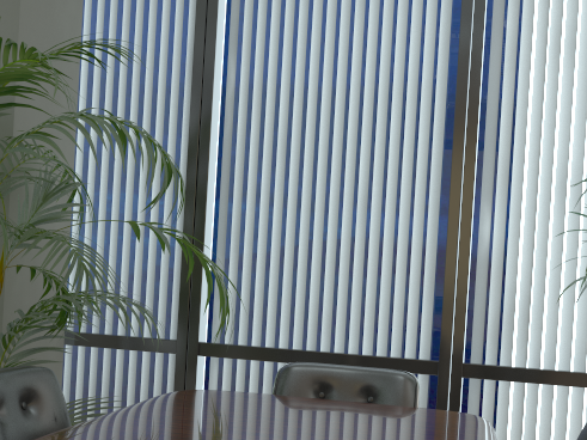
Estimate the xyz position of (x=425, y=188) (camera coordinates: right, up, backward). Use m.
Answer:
(0.74, 0.18, -5.94)

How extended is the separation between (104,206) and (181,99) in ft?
2.56

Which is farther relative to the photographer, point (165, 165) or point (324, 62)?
point (324, 62)

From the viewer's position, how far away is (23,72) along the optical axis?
4.47 m

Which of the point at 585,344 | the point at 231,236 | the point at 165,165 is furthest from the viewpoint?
the point at 231,236

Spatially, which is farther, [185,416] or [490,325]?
[490,325]

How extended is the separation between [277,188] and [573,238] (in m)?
1.69

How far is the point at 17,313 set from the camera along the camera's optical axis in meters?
5.56

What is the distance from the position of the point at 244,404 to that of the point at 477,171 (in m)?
2.41

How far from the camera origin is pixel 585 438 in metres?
3.68

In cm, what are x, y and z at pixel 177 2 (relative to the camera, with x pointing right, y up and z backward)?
(-68, 128, -629)

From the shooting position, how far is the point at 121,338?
619cm

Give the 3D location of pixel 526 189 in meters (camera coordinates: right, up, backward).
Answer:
(1.30, 0.17, -5.87)

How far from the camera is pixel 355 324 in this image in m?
6.01

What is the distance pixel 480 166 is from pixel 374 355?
122cm

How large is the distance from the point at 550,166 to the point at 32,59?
2.94m

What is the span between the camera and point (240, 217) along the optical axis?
6137 mm

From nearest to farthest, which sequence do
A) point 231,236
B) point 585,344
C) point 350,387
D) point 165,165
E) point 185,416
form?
point 185,416, point 165,165, point 350,387, point 585,344, point 231,236

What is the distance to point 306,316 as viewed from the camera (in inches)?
241

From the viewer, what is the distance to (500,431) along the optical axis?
5844 millimetres

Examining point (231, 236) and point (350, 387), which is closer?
point (350, 387)

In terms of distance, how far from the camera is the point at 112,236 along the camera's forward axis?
632 cm

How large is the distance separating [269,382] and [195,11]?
221 centimetres
